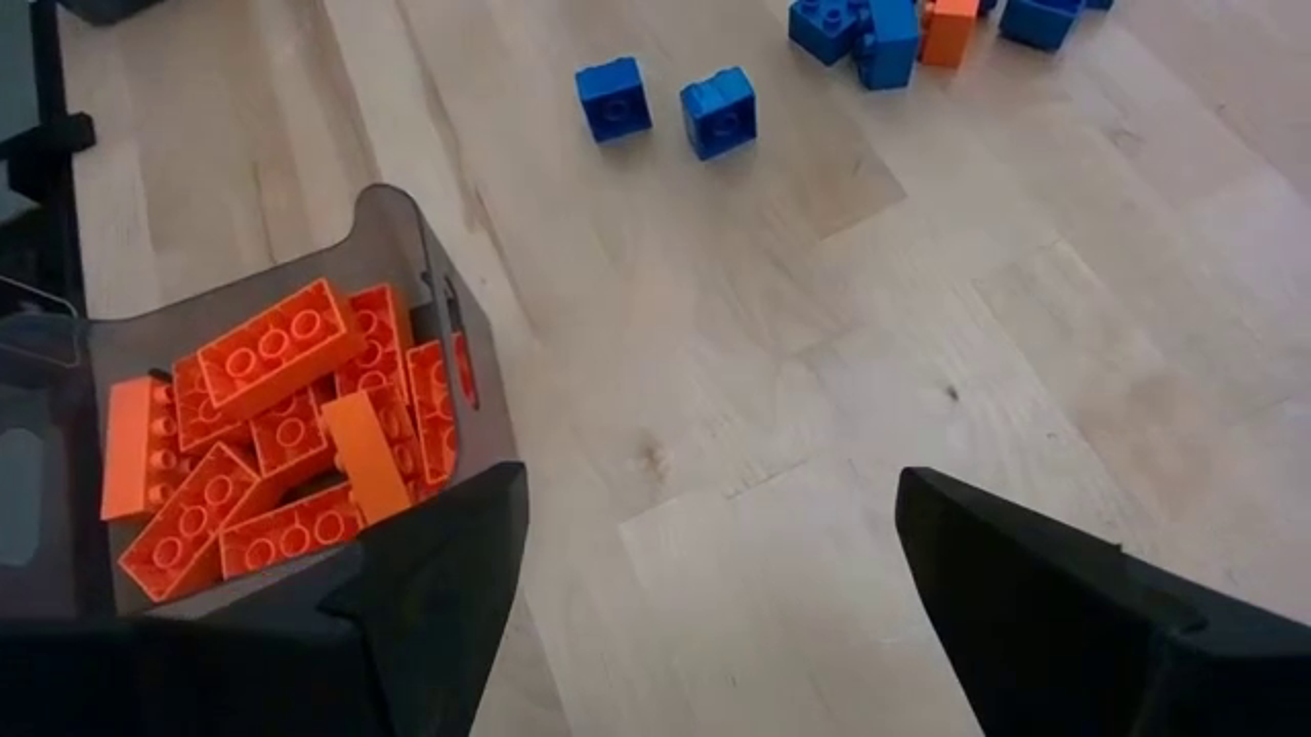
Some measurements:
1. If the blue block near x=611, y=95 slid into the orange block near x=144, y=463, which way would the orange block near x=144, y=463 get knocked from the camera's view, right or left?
left
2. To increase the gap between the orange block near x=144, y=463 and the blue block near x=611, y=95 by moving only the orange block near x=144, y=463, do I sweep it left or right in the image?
left
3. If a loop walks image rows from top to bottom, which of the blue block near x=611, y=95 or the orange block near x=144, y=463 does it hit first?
the blue block
